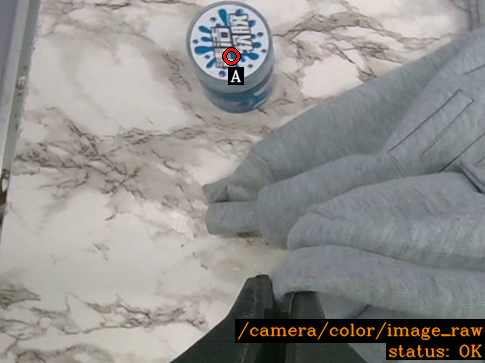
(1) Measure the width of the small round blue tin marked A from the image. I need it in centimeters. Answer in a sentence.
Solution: In reality, the small round blue tin marked A is 6.0 centimeters wide.
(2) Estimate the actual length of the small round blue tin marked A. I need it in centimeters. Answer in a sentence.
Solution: From one end to the other, the small round blue tin marked A is roughly 8.6 centimeters.
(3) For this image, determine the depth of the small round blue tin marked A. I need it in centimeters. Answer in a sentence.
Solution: The range from the camera to the small round blue tin marked A is 34.2 centimeters.
